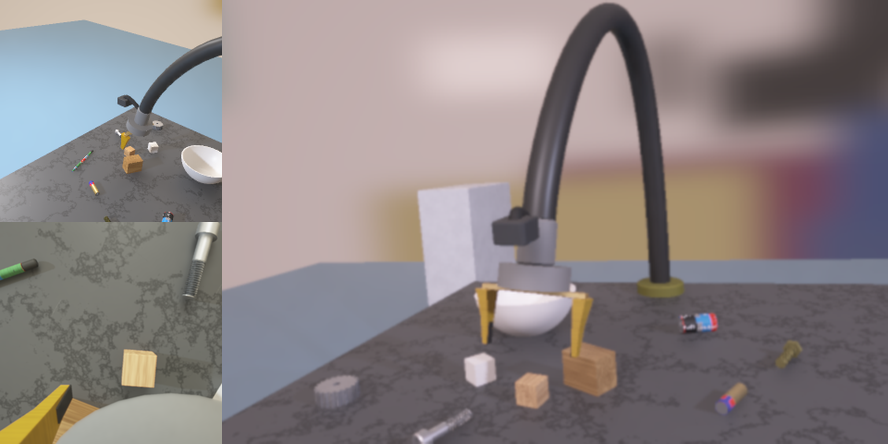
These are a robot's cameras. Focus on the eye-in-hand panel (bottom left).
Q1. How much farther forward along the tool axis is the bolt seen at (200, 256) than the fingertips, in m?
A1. 0.065 m

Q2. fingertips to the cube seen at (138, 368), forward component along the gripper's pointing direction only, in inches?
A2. 1.3 in

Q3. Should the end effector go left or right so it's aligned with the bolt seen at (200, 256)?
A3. Right

